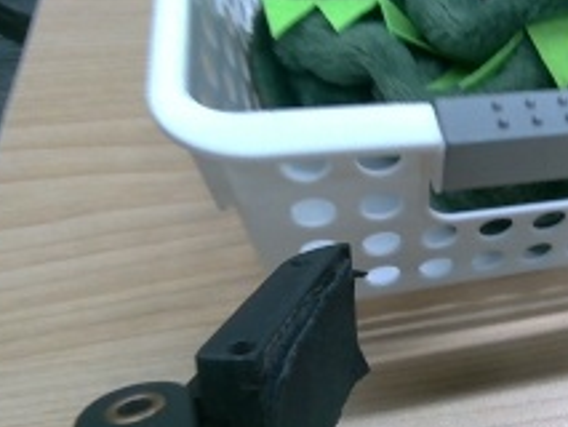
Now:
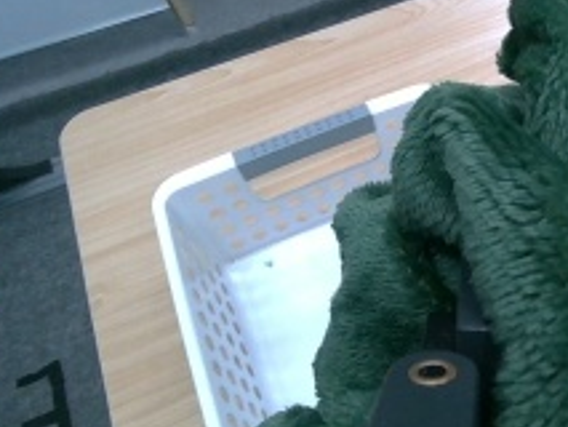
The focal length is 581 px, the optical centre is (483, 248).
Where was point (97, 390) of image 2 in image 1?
hidden
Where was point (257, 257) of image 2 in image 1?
out of view
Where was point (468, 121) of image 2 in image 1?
moved
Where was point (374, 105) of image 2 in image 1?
out of view
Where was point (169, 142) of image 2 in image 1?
out of view
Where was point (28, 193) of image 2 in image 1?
hidden
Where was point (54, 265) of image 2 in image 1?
hidden
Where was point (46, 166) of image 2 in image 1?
hidden
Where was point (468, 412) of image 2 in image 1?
on the gripper
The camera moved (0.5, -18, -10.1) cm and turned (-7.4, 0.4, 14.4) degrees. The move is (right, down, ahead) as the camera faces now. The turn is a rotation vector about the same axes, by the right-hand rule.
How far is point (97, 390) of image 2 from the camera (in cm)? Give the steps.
In image 1: hidden, so can't triangulate
Estimated depth: about 93.6 cm
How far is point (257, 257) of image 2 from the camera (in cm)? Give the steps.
In image 1: out of view, so can't triangulate
Estimated depth: about 36.5 cm
